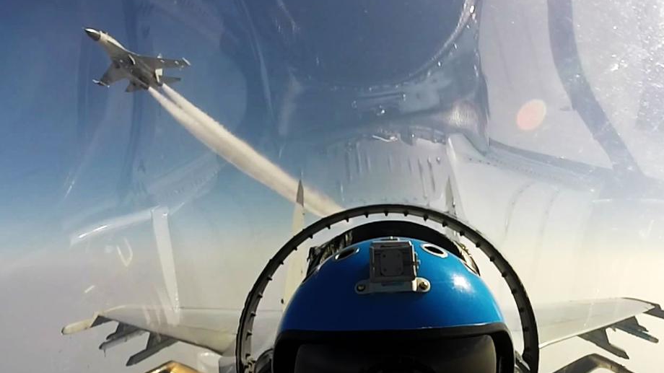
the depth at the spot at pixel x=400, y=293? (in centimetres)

around 65.2 centimeters

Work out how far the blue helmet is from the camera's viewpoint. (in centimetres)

around 63.1 centimeters

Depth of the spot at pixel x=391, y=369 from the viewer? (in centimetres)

around 63.0 centimeters

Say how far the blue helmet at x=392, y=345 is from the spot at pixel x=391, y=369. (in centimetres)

around 2.5 centimeters

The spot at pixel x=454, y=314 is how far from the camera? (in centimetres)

around 65.4 centimeters

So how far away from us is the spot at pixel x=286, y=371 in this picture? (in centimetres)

around 69.7 centimeters

